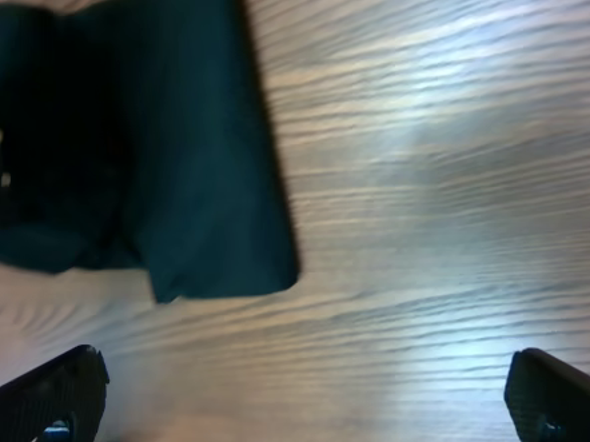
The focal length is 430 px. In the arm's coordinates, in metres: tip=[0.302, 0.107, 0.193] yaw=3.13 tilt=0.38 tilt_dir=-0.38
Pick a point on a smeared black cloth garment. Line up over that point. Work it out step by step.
Smeared black cloth garment: pixel (132, 120)
Spot straight below the gripper: (417, 180)
Gap right in the picture: about -0.214 m
Gap up in the picture: about 0.030 m
Picture right, in the arm's axes = (cos(yaw), sin(yaw)) = (cos(3.13), sin(3.13)) = (-1.000, 0.012)
Picture up, in the arm's axes = (-sin(yaw), cos(yaw)) = (-0.012, -1.000)
Move = gap right * picture right + gap up * picture up = -0.214 * (-1.000, 0.012) + 0.030 * (-0.012, -1.000) = (0.214, -0.033) m
Target = tip + move = (0.302, 0.107) + (0.214, -0.033) = (0.516, 0.074) m
Distance to move = sqrt(0.214^2 + (-0.033)^2) = 0.217 m
Lined up before the move (within 0.02 m)? 0.217 >= 0.02, so no
